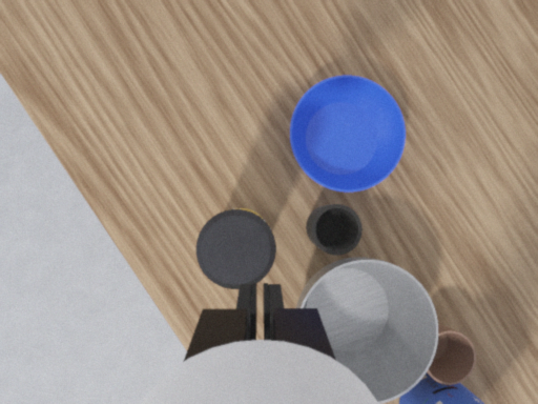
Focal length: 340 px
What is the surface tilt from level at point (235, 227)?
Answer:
about 0°
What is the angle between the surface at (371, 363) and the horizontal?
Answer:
about 68°
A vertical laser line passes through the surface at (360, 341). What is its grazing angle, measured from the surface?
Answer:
about 89°
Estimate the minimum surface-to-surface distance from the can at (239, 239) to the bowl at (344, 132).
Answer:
about 0.060 m
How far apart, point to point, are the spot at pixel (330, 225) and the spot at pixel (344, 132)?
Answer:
about 0.098 m
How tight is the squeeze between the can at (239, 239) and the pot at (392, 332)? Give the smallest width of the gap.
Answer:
about 0.047 m
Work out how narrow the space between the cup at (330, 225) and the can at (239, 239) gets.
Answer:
about 0.039 m
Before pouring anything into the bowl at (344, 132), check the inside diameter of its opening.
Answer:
about 0.109 m
